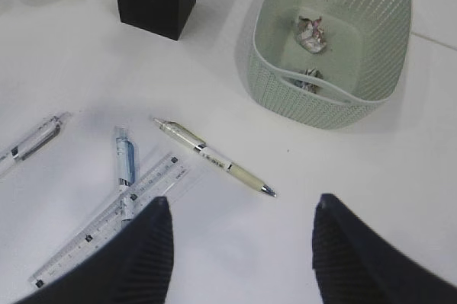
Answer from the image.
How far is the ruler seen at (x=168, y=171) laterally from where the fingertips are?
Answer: 2.7 inches left
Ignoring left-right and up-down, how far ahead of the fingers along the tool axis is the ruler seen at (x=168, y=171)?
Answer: about 8.8 inches
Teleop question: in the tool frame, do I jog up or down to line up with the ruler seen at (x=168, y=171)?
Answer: down
